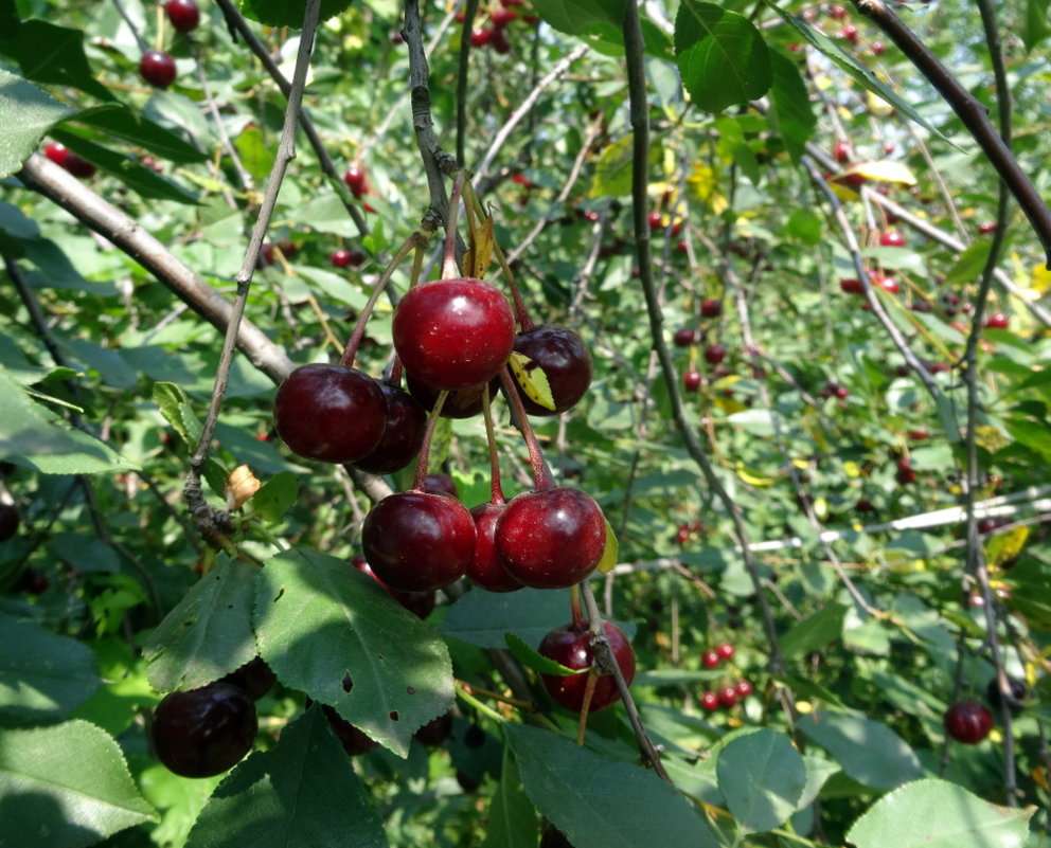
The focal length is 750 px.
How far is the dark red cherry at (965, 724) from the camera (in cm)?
30.8
